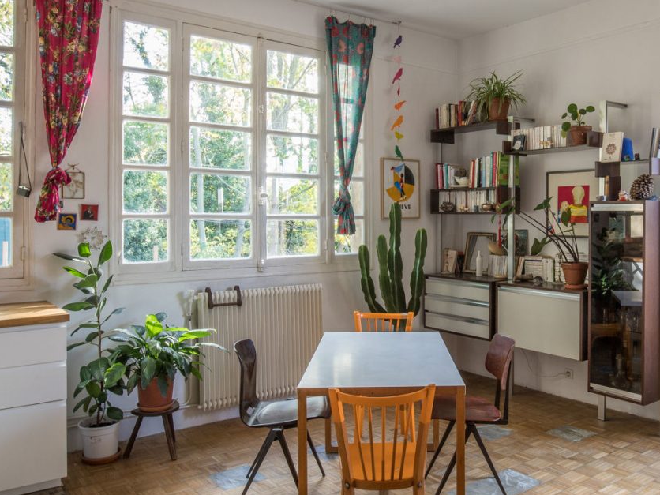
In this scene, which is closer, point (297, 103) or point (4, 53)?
point (4, 53)

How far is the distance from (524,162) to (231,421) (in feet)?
10.9

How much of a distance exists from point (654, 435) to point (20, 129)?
188 inches

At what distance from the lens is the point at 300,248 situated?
5191 mm

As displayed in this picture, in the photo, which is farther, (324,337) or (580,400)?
(580,400)

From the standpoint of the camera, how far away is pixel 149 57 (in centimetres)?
451

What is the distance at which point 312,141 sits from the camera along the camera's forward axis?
5.21m

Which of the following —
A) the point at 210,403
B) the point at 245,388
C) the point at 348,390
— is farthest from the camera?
the point at 210,403

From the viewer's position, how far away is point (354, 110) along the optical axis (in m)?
5.31

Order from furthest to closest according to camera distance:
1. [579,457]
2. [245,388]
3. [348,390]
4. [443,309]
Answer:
[443,309] → [579,457] → [245,388] → [348,390]

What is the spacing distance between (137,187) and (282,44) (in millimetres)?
1663

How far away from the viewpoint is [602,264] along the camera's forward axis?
14.3 feet

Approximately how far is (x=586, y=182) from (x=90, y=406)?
403cm

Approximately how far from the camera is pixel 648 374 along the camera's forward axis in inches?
162

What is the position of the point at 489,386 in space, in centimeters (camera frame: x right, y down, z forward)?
(147, 126, 550)

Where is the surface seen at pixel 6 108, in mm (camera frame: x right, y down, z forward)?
(-2015, -885, 4080)

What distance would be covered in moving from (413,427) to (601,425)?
265cm

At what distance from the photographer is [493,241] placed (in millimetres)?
5628

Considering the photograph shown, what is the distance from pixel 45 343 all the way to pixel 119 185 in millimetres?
1258

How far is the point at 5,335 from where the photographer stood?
11.5ft

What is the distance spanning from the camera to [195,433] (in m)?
4.60

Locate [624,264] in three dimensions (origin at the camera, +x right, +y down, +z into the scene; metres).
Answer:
(2.12, 0.12, 4.21)

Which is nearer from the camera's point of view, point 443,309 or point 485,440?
point 485,440
